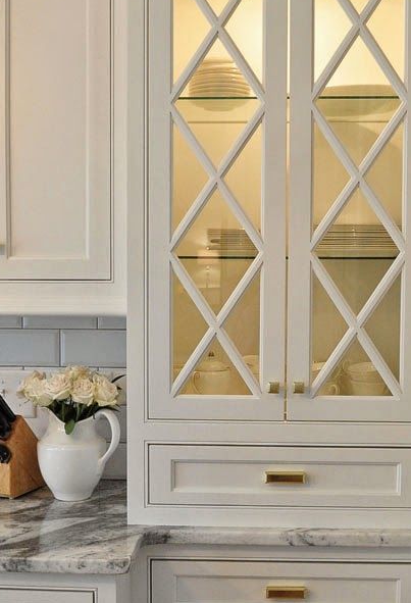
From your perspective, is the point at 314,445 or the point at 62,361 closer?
the point at 314,445

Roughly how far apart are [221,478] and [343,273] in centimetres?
55

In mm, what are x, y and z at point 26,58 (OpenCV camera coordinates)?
(-442, -597, 2068)

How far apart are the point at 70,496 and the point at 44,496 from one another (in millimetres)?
108

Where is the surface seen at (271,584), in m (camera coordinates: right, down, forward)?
(0.15, 0.66, 1.94)

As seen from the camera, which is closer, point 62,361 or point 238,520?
point 238,520

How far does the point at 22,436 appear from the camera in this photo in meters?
2.23

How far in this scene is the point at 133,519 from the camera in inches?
77.2

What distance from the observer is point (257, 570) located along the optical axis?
6.38 ft

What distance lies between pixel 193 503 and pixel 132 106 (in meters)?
0.93

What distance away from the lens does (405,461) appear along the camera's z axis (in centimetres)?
194

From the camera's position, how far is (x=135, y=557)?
1825 millimetres

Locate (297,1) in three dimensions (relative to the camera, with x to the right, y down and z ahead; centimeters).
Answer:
(20, -67, 190)

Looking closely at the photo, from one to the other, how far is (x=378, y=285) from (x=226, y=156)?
17.8 inches

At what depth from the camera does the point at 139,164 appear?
75.9 inches

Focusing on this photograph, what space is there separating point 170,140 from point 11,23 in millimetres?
526

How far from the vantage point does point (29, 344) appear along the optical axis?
240cm

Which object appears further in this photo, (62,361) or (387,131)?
(62,361)

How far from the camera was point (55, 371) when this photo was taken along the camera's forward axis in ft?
7.78

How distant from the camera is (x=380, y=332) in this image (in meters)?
1.94

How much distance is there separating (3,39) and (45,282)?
1.98 ft
